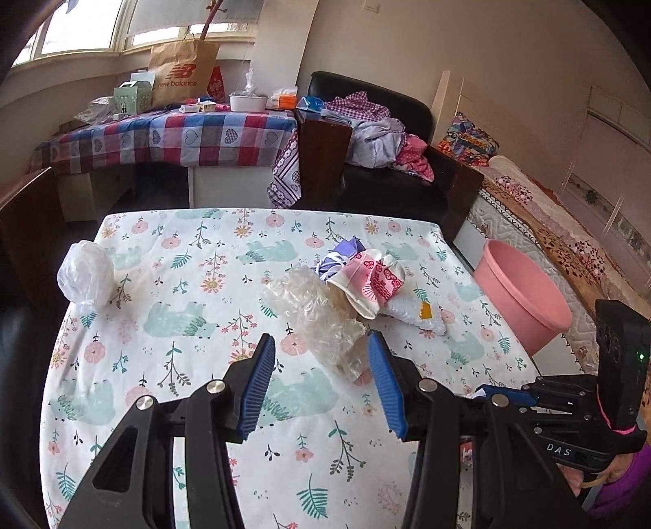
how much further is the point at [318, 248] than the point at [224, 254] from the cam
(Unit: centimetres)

4.4 centimetres

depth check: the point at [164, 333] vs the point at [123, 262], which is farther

the point at [123, 262]

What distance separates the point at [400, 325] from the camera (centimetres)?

24.2 centimetres

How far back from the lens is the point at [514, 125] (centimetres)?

131.3 centimetres

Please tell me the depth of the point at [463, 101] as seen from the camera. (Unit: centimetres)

120.0 centimetres

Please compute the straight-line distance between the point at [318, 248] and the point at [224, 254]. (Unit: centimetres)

11.2 centimetres

